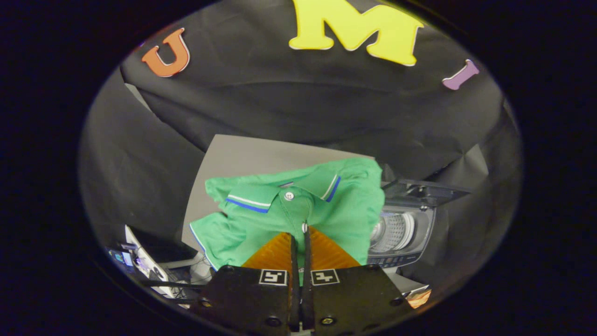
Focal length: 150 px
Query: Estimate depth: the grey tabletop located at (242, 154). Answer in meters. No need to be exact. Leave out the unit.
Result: 0.29
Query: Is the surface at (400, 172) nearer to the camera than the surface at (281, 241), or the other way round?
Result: surface at (281, 241)
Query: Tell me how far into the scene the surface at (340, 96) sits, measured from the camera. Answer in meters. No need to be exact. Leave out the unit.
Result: 0.51
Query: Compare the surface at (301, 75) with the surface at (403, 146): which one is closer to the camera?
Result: surface at (301, 75)
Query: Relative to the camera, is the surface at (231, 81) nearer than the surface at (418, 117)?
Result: Yes
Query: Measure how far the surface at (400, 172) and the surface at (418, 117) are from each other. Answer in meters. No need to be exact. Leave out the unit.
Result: 0.58
